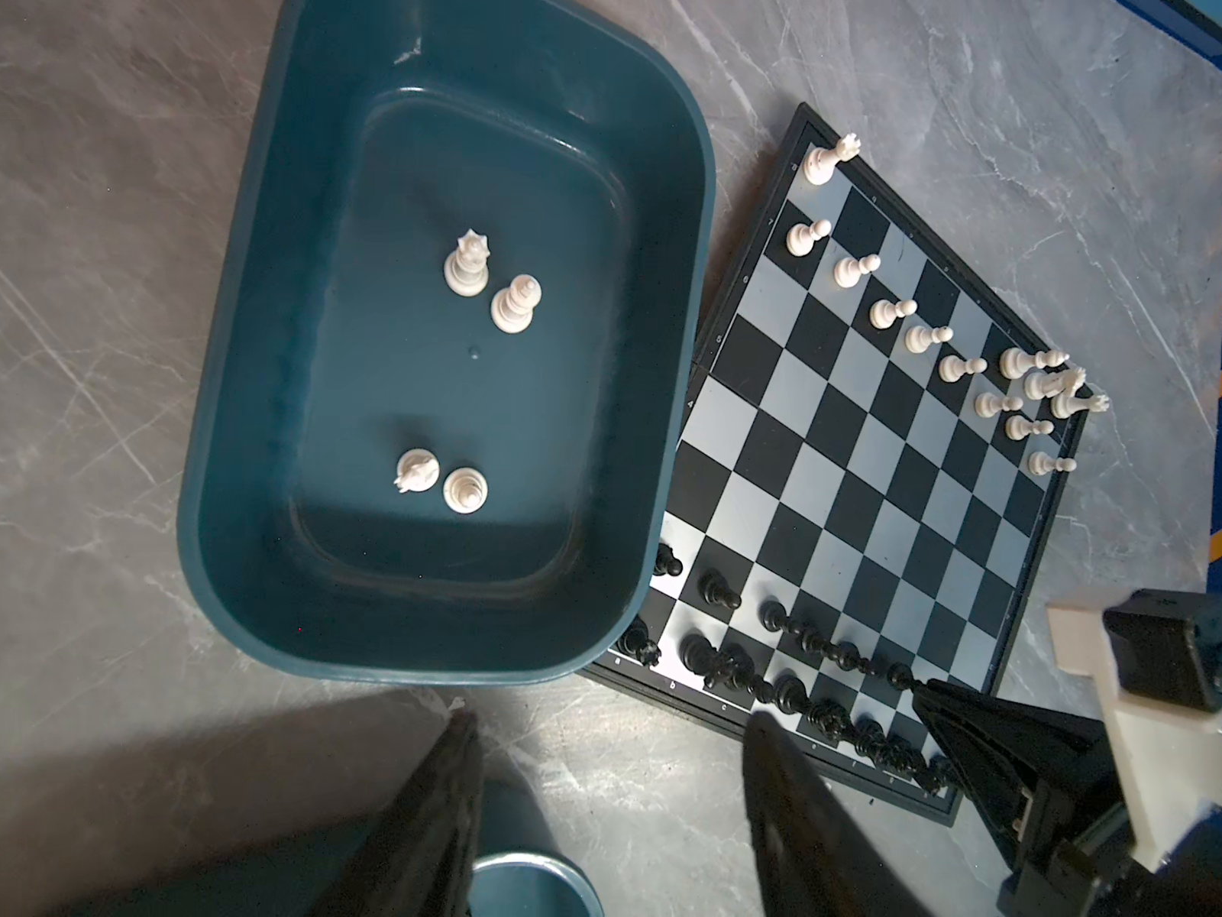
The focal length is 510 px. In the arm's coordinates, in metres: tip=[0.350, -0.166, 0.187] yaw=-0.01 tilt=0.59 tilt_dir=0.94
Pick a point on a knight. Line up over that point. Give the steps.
Knight: pixel (416, 469)
Where the gripper would land: (483, 562)
Gap right in the image ≈ -0.030 m
Gap up in the image ≈ 0.044 m
Image right, in the arm's axes = (cos(yaw), sin(yaw)) = (cos(-0.01), sin(-0.01)) = (1.000, -0.010)
Image up, in the arm's axes = (-sin(yaw), cos(yaw)) = (0.010, 1.000)
Move = gap right * image right + gap up * image up = -0.030 * (1.000, -0.010) + 0.044 * (0.010, 1.000) = (-0.030, 0.044) m
New position = tip + move = (0.350, -0.166) + (-0.030, 0.044) = (0.320, -0.122) m
Distance to move = sqrt((-0.030)^2 + 0.044^2) = 0.053 m
Lined up already (within 0.02 m)? 0.053 >= 0.02, so no
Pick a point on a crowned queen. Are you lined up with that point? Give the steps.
Crowned queen: pixel (466, 263)
Where the gripper would land: (483, 562)
Gap right in the image ≈ -0.011 m
Gap up in the image ≈ 0.127 m
Image right, in the arm's axes = (cos(yaw), sin(yaw)) = (cos(-0.01), sin(-0.01)) = (1.000, -0.010)
Image up, in the arm's axes = (-sin(yaw), cos(yaw)) = (0.010, 1.000)
Move = gap right * image right + gap up * image up = -0.011 * (1.000, -0.010) + 0.127 * (0.010, 1.000) = (-0.010, 0.127) m
New position = tip + move = (0.350, -0.166) + (-0.010, 0.127) = (0.340, -0.039) m
Distance to move = sqrt((-0.010)^2 + 0.127^2) = 0.127 m
Lined up (within 0.02 m)? 0.127 >= 0.02, so no
